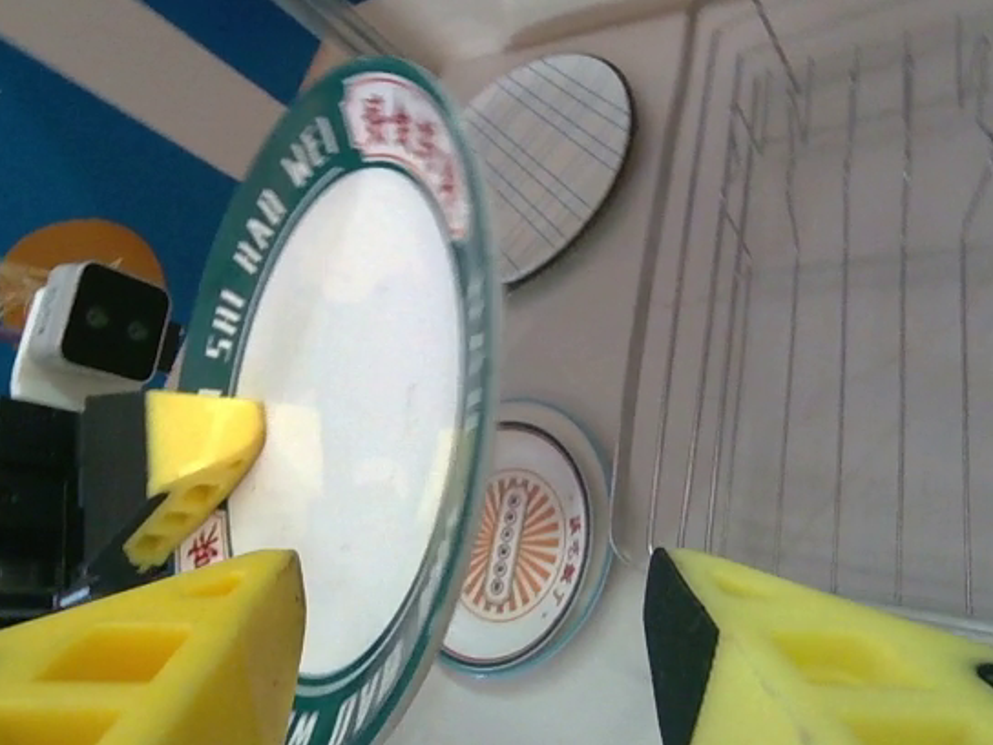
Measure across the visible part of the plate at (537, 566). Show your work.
Actual span ≈ 18.2 cm
Edges: (510, 669), (571, 420)
Span in the image = sqrt((571 - 510)^2 + (669 - 420)^2) = 256 px
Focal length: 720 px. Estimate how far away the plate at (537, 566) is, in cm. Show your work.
Depth = focal length * actual span / span in the image = 720 * 18.2 / 256 = 51.2 cm
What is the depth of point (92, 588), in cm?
22.2
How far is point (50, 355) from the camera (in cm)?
26.4
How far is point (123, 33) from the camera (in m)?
0.717
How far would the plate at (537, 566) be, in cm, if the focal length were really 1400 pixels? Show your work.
Depth = focal length * actual span / span in the image = 1400 * 18.2 / 256 = 99.5 cm
